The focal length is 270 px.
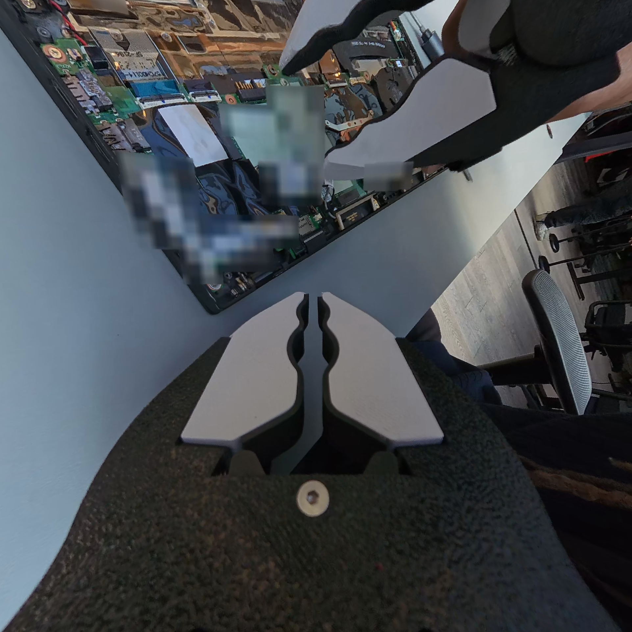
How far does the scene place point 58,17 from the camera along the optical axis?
110mm

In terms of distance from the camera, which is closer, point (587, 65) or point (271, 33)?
point (587, 65)

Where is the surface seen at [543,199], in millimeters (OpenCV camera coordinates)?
(2817, -1431, 3298)

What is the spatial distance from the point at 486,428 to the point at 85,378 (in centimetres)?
13.8

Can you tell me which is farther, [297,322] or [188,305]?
[188,305]

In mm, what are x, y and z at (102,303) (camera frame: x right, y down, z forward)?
(-89, -5, 110)

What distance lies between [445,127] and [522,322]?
2.883 meters

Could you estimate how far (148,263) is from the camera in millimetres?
122

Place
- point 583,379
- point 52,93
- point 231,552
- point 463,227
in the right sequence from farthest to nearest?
point 583,379
point 463,227
point 52,93
point 231,552

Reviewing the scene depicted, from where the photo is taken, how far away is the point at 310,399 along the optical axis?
15.9 cm

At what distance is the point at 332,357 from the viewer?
0.316ft

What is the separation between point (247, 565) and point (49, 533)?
104 mm

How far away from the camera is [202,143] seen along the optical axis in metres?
0.133

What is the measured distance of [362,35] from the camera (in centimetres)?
23.1

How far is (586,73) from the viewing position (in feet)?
0.294

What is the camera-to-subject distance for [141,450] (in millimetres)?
60

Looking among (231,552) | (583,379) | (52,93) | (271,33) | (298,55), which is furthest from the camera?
(583,379)

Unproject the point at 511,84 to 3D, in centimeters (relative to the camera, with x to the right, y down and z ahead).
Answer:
(7.2, -8.6, 9.9)

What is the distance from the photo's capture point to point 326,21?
0.385ft

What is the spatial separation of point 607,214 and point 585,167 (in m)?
2.978

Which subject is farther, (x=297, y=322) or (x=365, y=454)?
(x=297, y=322)

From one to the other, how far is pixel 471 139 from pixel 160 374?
168 millimetres

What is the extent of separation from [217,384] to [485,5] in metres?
0.177
